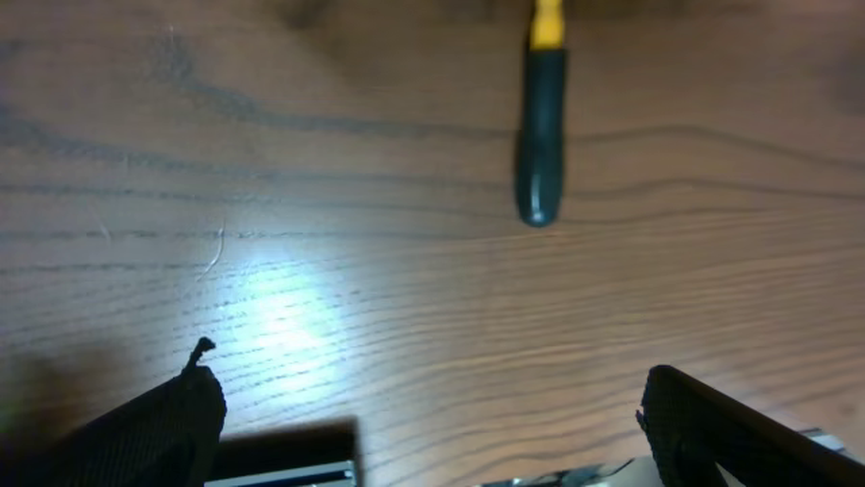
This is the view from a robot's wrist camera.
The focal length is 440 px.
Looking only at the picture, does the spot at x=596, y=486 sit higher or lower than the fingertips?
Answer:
In the picture, the spot at x=596, y=486 appears lower than the fingertips.
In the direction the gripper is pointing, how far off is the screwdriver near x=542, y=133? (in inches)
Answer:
Approximately 5 in.
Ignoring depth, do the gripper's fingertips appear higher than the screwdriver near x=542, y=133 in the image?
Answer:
No.
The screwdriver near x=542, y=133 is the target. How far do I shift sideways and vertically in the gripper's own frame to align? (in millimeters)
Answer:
Shift 48 mm right and 36 mm up.
